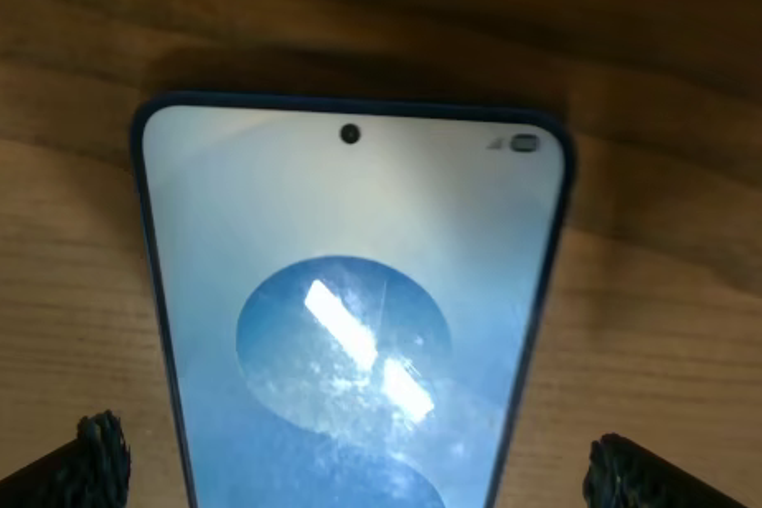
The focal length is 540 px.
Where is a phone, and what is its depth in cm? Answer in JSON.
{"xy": [353, 218], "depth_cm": 9.7}
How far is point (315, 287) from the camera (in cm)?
10.3
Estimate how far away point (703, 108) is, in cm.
9.2
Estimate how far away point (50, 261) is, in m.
0.111
